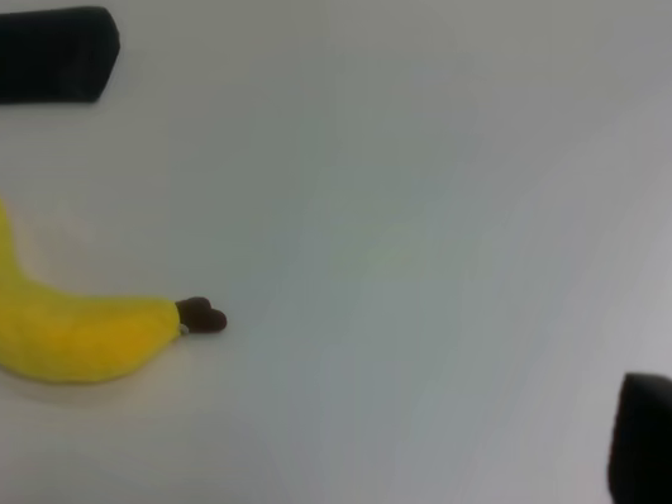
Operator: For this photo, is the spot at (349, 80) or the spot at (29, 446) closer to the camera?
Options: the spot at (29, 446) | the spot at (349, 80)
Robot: the spot at (29, 446)
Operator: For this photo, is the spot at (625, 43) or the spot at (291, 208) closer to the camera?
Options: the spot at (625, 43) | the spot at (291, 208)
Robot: the spot at (291, 208)
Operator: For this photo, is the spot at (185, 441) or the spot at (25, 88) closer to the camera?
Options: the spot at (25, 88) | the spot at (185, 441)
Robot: the spot at (185, 441)
